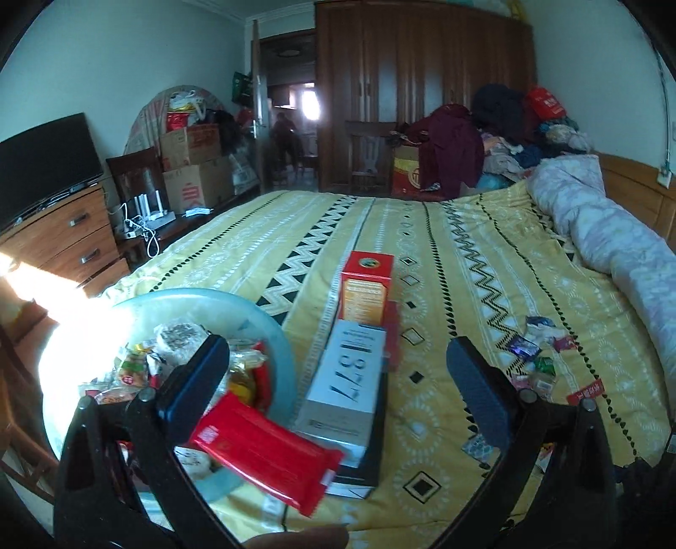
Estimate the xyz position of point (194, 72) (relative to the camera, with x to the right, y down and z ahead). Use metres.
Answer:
(-1.206, -1.703, 1.520)

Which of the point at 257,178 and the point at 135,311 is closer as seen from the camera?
the point at 135,311

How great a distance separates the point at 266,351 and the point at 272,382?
51 mm

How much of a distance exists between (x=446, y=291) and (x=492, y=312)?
0.417 feet

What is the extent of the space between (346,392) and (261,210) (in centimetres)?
100.6

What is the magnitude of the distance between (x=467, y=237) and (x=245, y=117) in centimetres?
247.9

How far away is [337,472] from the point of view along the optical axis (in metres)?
0.192

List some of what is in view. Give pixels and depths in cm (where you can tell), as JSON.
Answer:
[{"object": "wooden dresser", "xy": [64, 237]}, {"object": "clear glass bowl", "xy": [277, 338]}, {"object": "red snack packet", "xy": [266, 456], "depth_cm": 14.4}]

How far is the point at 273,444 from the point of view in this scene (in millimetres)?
153

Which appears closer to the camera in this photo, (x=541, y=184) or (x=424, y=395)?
(x=424, y=395)

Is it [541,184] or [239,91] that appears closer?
[541,184]

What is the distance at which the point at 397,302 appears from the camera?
1.798 feet

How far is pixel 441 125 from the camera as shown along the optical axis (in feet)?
4.587

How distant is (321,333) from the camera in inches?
18.66

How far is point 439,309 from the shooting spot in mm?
531

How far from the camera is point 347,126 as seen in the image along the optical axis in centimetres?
186.0

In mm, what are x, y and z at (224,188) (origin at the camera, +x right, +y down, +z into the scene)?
(-796, -583, 1710)

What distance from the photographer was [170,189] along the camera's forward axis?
4.745 ft
